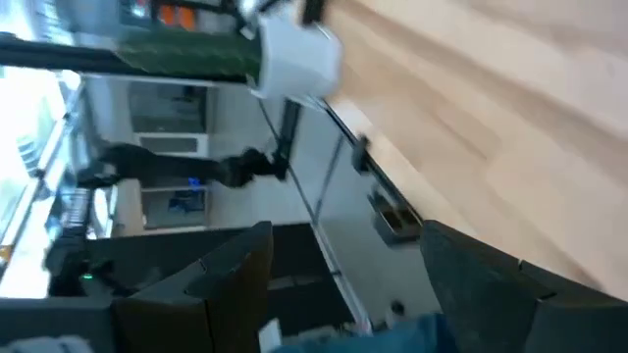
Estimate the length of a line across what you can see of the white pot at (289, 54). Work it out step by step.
True size: about 11.6 cm
Edge pixels: (292, 96), (303, 26)
Apparent size = sqrt((303 - 292)^2 + (96 - 26)^2) = 71 px
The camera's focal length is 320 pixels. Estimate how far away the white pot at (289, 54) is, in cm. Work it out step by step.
Depth = focal length * true size / apparent size = 320 * 11.6 / 71 = 52.3 cm
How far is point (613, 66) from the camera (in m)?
0.22
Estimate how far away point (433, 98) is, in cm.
36.9
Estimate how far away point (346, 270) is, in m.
2.24
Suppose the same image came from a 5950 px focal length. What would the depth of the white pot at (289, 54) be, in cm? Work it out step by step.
Depth = focal length * true size / apparent size = 5950 * 11.6 / 71 = 972.1 cm
